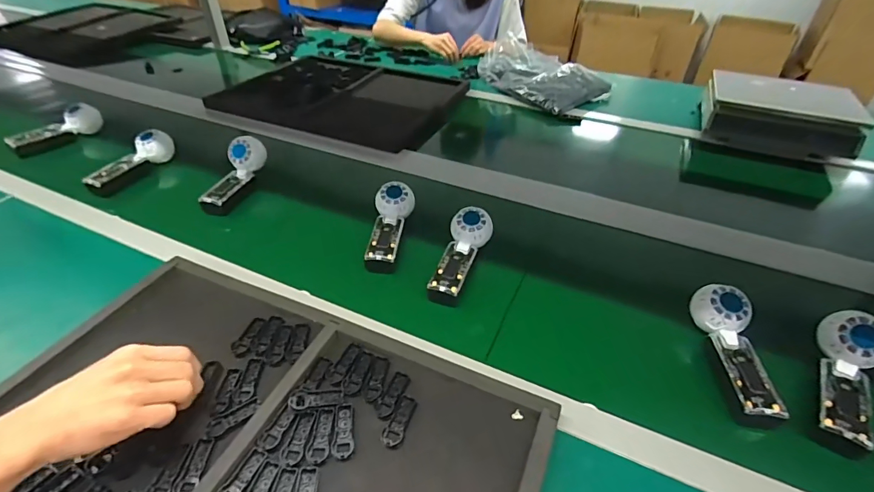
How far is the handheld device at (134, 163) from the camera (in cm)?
82.1
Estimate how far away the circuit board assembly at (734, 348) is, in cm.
50.1
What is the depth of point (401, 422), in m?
0.437
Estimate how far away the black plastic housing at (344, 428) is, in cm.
43.0
